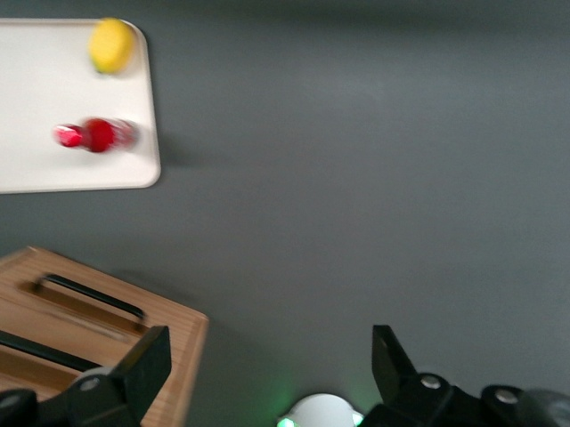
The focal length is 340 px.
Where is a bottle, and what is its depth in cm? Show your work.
Location: (98, 135)
Endpoints: (95, 117), (95, 151)
Size in pixels = 151 - 117 = 34 px
Physical size ≈ 4.5 cm
Depth = focal length · physical size / size in pixels = 340 · 4.5 / 34 = 45.0 cm
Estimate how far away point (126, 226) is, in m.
0.598
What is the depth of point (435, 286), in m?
0.687
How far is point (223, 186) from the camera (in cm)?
59.9
